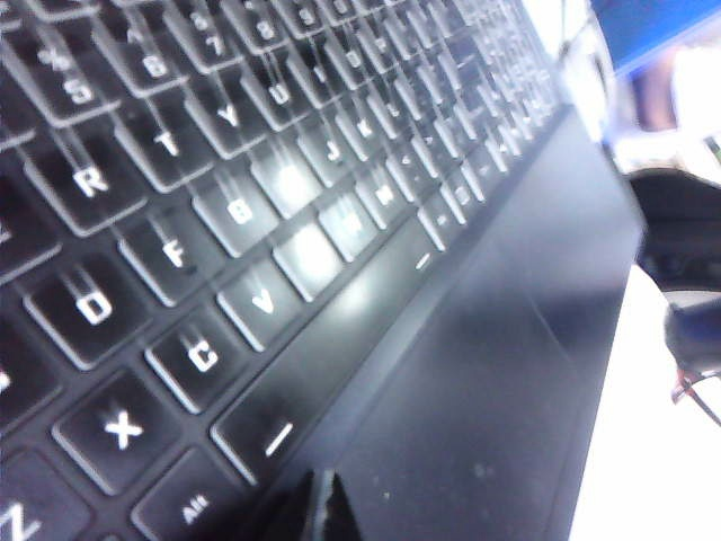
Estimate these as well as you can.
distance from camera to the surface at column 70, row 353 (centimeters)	8.1
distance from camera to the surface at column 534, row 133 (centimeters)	23.1
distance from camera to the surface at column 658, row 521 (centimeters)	33.6
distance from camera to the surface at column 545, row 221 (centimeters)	21.9
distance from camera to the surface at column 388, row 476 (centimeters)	12.2
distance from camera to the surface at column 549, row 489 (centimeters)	16.9
